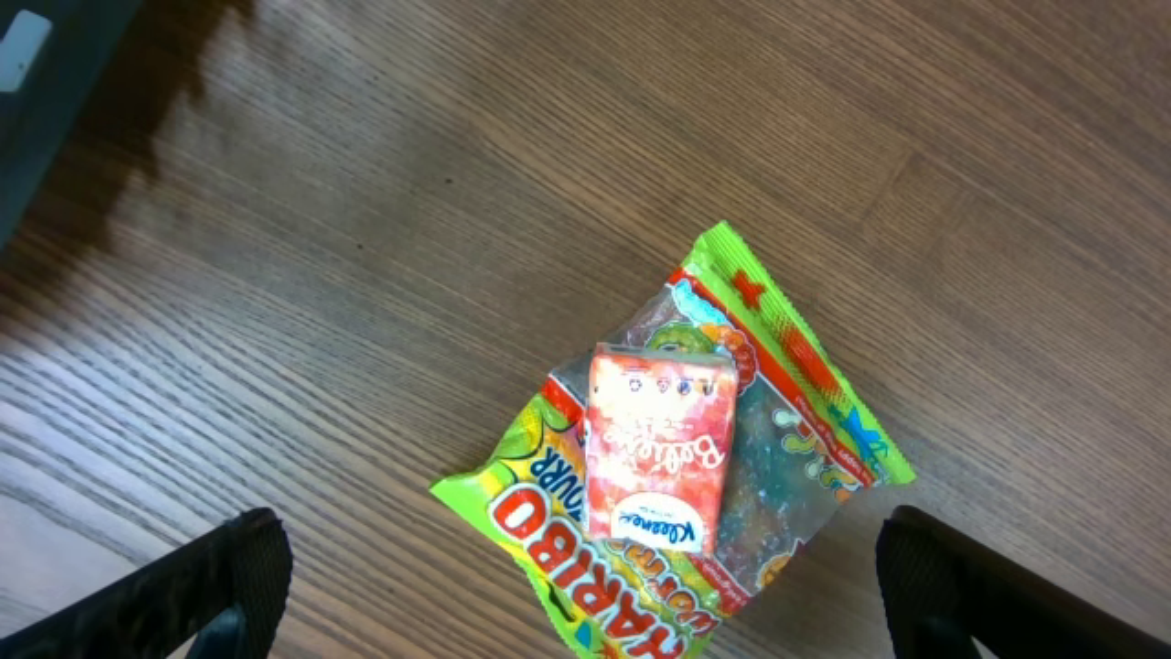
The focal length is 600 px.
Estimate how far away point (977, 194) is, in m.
0.263
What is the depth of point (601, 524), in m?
0.226
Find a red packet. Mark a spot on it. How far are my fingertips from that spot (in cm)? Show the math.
Where the fingertips would meet: pixel (581, 541), depth ≈ 9.5 cm
Red packet: pixel (661, 412), depth ≈ 21.0 cm
Ahead = object depth - fingertip depth = 21.0 - 9.5 = 11.5 cm
Right of the fingertips ≈ 2.7 cm
Down from the fingertips ≈ -0.5 cm
Straight-line distance = √(ahead² + right² + down²) = √(11.5² + 2.7² + (-0.5)²) = 11.8 cm
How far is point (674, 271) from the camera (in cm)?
25.8
